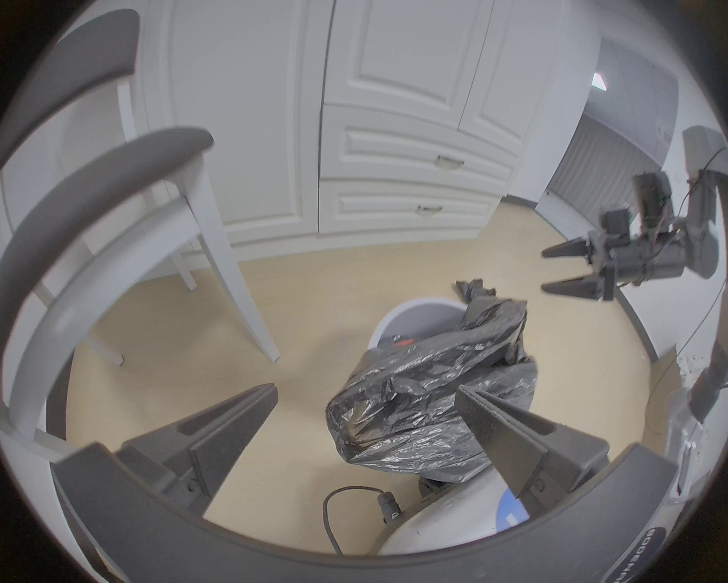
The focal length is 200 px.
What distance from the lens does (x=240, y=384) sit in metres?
0.371

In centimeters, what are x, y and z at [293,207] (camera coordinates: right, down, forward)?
(-19.8, -24.0, 50.9)

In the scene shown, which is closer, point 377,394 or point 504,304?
point 377,394

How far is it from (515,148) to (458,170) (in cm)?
30.7

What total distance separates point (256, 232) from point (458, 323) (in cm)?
57.1

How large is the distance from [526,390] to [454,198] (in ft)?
2.277

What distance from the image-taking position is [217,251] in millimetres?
180

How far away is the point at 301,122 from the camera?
345 mm

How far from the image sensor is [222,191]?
1.306 feet

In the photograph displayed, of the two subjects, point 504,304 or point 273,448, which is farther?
point 273,448

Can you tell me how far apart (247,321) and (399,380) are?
9.73 inches

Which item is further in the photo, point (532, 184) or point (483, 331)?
point (532, 184)

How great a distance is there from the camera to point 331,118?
1.157 ft

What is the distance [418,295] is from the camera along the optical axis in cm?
62.0

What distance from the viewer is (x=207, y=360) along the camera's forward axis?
0.384 meters

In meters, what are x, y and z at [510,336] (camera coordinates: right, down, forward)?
(0.175, 0.052, 0.197)

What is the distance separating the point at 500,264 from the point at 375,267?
633mm

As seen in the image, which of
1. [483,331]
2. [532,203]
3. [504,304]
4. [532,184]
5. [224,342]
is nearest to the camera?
[483,331]

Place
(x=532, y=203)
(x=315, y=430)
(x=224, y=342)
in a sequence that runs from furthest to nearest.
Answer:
(x=532, y=203) > (x=224, y=342) > (x=315, y=430)

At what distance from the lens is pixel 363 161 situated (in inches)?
18.19

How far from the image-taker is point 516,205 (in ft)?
5.240

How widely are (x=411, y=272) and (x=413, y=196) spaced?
26.2 cm

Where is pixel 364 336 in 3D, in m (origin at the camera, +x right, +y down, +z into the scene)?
(0.003, 0.115, 0.501)
